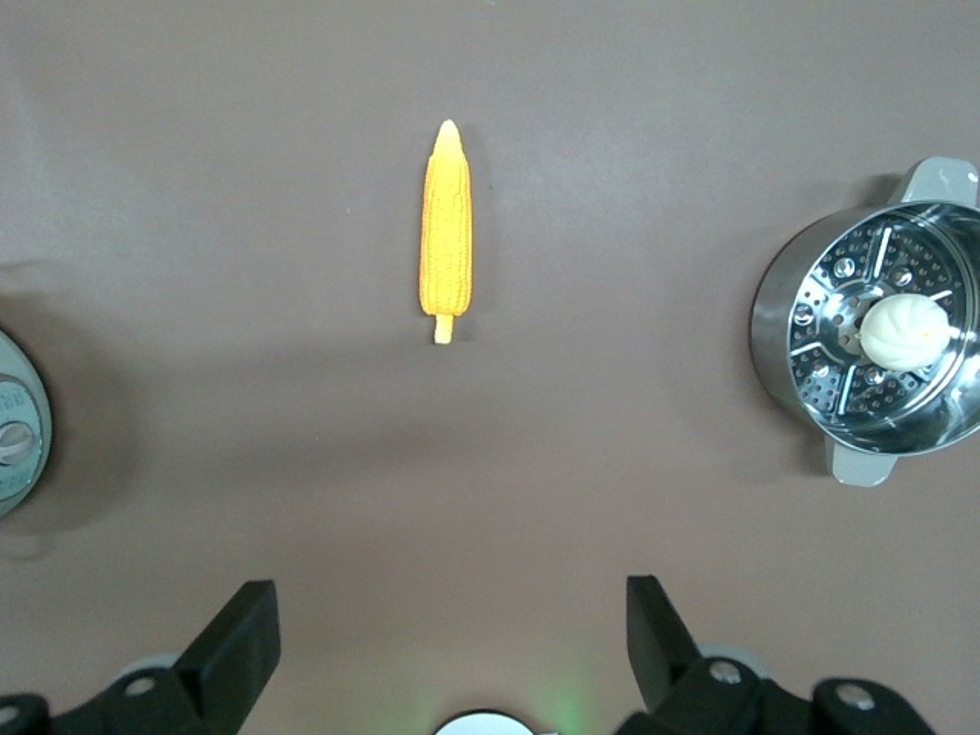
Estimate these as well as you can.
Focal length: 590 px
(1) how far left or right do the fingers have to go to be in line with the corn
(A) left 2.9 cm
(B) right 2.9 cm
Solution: A
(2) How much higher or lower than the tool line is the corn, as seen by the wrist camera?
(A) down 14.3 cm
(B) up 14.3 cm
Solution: B
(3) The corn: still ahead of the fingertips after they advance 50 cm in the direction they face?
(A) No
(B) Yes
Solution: A
